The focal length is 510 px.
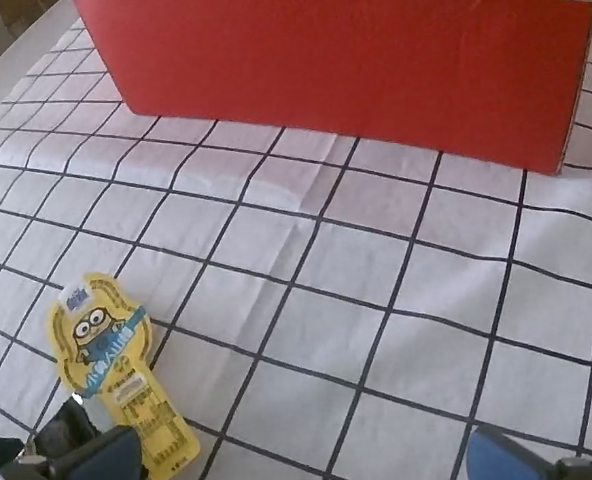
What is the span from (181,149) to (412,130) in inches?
5.31

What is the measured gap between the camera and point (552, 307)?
19.5 centimetres

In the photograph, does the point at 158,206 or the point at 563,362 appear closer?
the point at 563,362

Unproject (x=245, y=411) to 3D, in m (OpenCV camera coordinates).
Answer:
(-0.021, 0.069, 0.195)

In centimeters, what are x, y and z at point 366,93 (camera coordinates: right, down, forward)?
(3.4, -7.3, 24.3)

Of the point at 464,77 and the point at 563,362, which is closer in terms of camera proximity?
the point at 563,362

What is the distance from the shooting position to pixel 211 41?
0.247 metres

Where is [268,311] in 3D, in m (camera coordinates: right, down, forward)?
(-0.012, 0.031, 0.220)

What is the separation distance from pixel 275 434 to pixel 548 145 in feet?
0.598

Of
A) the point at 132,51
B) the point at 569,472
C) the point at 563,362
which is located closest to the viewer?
the point at 569,472

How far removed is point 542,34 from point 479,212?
0.092 metres

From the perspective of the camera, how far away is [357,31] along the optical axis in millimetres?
210

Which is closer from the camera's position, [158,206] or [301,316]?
[301,316]

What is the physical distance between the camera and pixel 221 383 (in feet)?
0.671

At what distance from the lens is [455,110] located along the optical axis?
8.98 inches

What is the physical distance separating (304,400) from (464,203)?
0.397ft

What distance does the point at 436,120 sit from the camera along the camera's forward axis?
0.239 m

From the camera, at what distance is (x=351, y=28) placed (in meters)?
0.209

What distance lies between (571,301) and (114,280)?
21.1cm

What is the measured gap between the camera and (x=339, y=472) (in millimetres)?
173

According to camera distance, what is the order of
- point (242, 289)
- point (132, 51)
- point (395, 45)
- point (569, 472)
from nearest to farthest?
1. point (569, 472)
2. point (395, 45)
3. point (242, 289)
4. point (132, 51)

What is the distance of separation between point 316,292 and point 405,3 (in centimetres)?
13.0

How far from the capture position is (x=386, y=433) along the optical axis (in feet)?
0.587
